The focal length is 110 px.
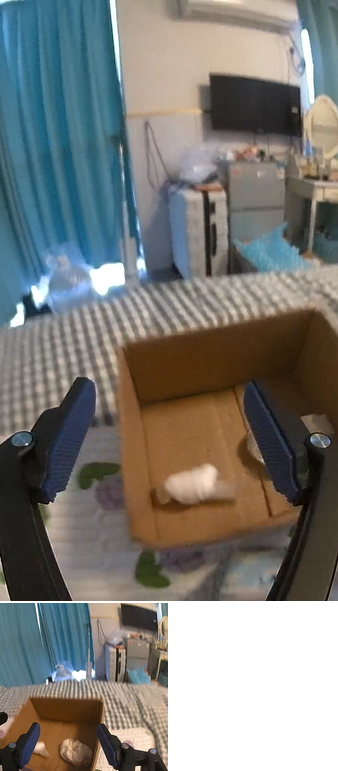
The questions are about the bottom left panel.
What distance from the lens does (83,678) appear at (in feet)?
6.550

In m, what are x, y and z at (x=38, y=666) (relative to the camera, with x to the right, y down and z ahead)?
(-0.767, -0.371, 1.677)

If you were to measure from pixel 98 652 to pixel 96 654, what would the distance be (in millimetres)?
54

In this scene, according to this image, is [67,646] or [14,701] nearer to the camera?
[14,701]

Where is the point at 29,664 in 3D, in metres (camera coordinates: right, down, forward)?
(-0.811, -0.356, 1.428)

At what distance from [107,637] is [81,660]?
2.291 ft

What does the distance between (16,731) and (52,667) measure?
2023 mm

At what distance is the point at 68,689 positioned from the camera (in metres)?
0.466

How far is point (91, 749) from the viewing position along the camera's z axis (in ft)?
0.817

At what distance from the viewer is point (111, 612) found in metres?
1.447

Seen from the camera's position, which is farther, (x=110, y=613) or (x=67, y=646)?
(x=67, y=646)

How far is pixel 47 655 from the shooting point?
199.3 cm

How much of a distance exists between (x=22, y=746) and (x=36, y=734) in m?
0.029

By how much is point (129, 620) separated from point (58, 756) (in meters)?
1.992

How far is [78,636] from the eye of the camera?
1824mm

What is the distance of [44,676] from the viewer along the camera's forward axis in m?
1.882

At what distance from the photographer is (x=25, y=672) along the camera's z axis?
1.343 m

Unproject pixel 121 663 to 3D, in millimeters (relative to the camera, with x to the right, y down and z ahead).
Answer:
(576, -364, 1507)

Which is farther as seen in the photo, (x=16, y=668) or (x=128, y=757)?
(x=16, y=668)

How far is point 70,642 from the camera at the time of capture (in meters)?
1.895

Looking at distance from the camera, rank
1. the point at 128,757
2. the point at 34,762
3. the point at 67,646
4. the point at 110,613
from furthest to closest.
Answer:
the point at 67,646 → the point at 110,613 → the point at 34,762 → the point at 128,757

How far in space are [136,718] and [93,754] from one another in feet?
0.658

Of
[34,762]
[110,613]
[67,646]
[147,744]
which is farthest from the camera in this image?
[67,646]
